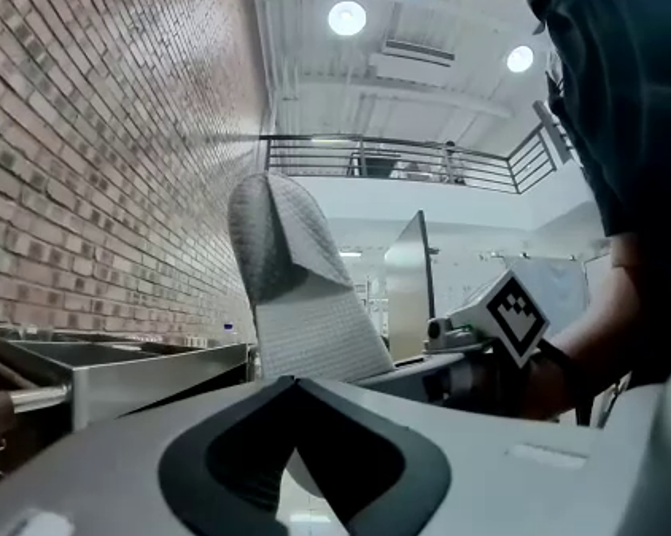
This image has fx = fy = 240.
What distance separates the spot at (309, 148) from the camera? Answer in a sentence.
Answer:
The distance from the camera to the spot at (309, 148) is 349 cm.
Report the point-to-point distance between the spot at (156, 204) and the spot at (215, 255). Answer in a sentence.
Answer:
A straight line from the spot at (156, 204) to the spot at (215, 255) would be 89 cm long.
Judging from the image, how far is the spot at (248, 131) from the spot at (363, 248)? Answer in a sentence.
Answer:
The 3D distance between the spot at (248, 131) and the spot at (363, 248) comes to 283 cm.
